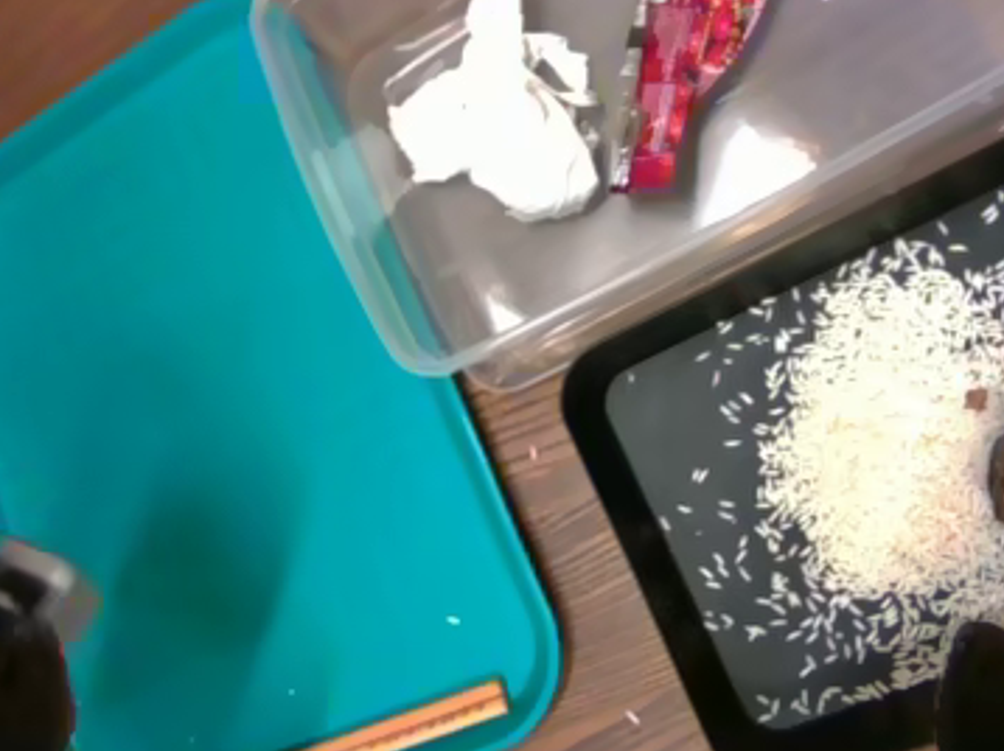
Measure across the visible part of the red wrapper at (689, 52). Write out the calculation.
True size ≈ 4.4 cm
Endpoints: (632, 35), (731, 66)
Size in the image = √((731 - 632)² + (66 - 35)²) = 104 px
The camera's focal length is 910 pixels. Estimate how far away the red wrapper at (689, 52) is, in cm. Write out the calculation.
Distance = focal length × true size / size in the image = 910 × 4.4 / 104 = 38.5 cm
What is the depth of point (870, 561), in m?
0.370
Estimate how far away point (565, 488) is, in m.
0.418
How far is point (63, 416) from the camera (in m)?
0.516
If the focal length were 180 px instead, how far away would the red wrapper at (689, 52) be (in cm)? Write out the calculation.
Distance = focal length × true size / size in the image = 180 × 4.4 / 104 = 7.6 cm
